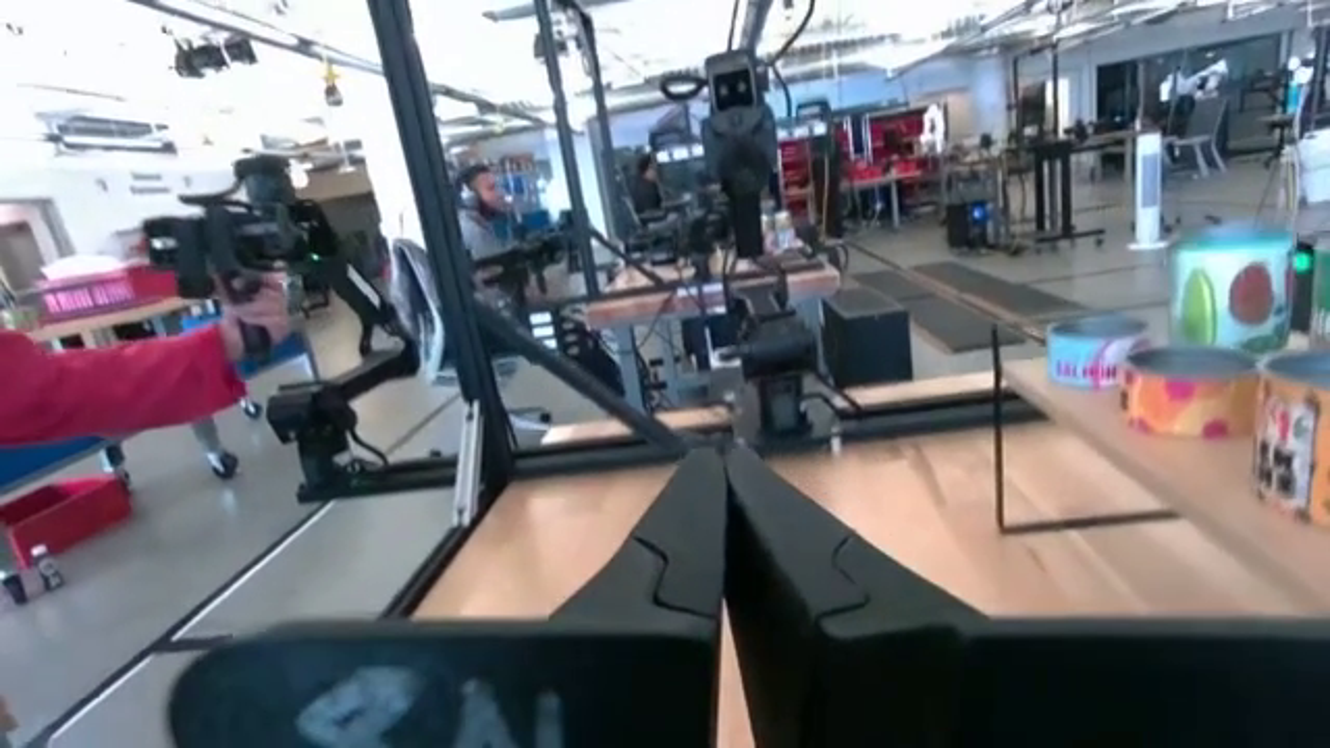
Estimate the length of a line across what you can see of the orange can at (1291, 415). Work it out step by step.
Actual size ~ 7.0 cm
Endpoints: (1291, 354), (1291, 514)
Size in pixels = 514 - 354 = 160 px
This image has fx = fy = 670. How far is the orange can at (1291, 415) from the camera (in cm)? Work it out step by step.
Distance from the camera = focal length * actual size / size in pixels = 670 * 7.0 / 160 = 29.3 cm
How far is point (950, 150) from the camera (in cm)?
511.5
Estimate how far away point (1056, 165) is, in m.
5.190
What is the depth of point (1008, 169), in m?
5.137
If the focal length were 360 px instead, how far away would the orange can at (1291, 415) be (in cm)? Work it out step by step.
Distance from the camera = focal length * actual size / size in pixels = 360 * 7.0 / 160 = 15.8 cm
